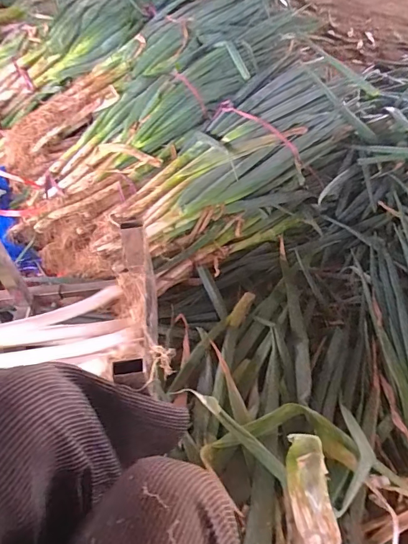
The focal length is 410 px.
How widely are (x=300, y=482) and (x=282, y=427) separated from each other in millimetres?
142

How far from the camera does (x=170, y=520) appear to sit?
0.334 m

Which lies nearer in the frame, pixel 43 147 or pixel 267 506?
pixel 267 506

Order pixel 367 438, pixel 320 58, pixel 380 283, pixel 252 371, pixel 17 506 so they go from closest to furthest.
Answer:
pixel 17 506 → pixel 367 438 → pixel 252 371 → pixel 380 283 → pixel 320 58

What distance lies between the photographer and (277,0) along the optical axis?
140.3 cm

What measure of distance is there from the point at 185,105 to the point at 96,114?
0.276m

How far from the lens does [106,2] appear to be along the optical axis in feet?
4.234

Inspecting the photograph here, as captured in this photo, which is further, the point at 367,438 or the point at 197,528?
the point at 367,438

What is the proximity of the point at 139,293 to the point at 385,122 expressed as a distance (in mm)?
1009

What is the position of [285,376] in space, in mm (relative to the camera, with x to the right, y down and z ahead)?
(163, 209, 820)

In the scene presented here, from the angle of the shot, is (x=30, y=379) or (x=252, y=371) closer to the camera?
(x=30, y=379)

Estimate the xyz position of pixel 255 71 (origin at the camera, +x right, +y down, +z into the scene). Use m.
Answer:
(0.152, -0.587, 1.202)

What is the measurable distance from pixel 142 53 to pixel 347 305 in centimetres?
96.8

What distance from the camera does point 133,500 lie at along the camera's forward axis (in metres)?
0.347

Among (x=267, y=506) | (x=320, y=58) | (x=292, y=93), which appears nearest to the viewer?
(x=267, y=506)

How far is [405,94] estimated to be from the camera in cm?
134.6

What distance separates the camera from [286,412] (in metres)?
0.709

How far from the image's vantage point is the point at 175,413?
1.823ft

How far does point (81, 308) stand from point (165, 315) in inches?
12.10

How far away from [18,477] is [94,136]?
3.310ft

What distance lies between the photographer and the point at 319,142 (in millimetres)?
1136

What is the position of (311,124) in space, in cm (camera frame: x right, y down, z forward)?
(29.0, -39.6, 110.4)

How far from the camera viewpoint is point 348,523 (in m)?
0.638
